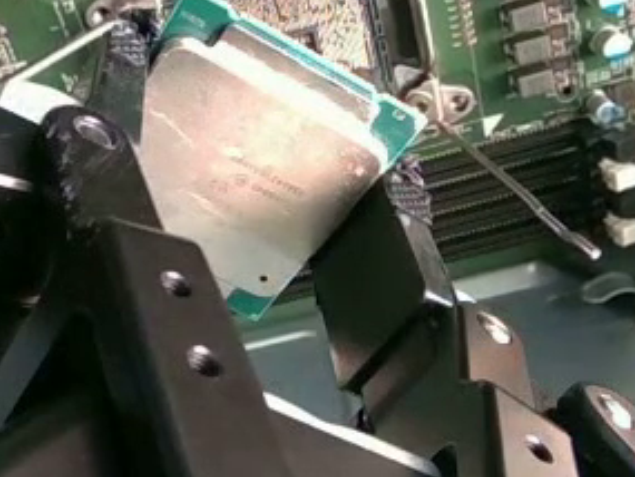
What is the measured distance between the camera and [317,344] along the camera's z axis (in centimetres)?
29.5

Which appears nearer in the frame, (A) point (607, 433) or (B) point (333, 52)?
(A) point (607, 433)

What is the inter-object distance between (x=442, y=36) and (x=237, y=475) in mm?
210

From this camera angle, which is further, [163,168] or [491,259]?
[491,259]

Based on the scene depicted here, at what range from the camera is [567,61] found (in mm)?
270

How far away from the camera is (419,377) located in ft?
0.398

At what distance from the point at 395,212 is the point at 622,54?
6.18 inches

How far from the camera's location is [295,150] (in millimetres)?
146

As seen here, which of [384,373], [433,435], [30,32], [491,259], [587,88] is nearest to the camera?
[433,435]

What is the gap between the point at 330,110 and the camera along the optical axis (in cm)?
14.5

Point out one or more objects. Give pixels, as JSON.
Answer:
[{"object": "thin wire locking lever", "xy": [515, 190]}]

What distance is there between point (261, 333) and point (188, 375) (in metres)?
0.226

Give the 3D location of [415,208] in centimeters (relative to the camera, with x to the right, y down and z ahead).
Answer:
(1.6, -0.5, 14.8)

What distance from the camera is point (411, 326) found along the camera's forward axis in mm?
129

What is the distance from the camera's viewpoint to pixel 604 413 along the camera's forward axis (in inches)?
4.45

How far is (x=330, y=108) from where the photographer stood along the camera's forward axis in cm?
14.5

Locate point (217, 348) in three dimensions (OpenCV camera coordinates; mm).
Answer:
(-10, 10, 84)

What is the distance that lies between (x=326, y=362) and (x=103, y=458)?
216 mm
